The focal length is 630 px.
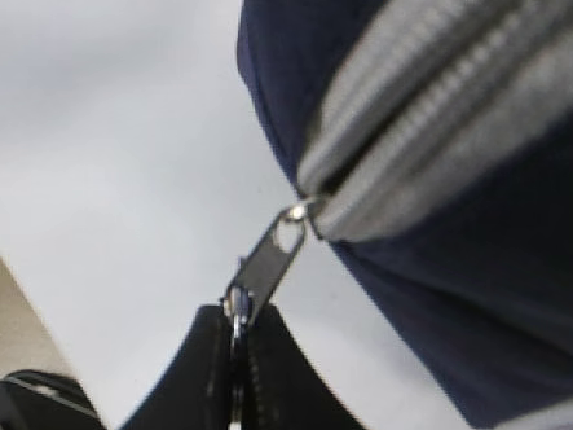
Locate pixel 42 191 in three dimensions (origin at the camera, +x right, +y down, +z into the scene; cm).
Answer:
(-9.2, -0.9, 23.5)

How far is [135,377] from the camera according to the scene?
208 mm

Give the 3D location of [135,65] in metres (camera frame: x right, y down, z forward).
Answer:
(-0.060, -0.060, 0.249)

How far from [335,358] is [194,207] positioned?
7.2 cm

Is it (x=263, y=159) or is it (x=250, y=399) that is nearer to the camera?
(x=250, y=399)

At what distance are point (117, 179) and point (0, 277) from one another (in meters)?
0.901

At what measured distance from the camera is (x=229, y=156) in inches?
9.13

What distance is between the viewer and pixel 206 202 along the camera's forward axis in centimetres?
22.7

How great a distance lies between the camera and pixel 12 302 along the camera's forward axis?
101.2 centimetres

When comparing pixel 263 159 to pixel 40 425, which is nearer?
pixel 263 159

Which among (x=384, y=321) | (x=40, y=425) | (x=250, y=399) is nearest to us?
(x=250, y=399)

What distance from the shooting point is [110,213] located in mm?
229

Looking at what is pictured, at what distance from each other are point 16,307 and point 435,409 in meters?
0.947

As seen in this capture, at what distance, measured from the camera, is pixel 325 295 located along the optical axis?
0.697ft

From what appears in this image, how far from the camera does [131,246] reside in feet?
0.734

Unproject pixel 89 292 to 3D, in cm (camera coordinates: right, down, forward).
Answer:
(-6.9, 2.7, 21.9)

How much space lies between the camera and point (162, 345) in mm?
211

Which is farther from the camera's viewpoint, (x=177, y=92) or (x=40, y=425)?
(x=40, y=425)

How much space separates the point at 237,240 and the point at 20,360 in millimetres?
886

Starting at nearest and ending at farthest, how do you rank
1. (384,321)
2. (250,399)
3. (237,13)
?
(250,399) → (384,321) → (237,13)

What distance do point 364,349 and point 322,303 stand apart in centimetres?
1.9

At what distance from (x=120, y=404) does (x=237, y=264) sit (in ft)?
0.195

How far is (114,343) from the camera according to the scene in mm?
212
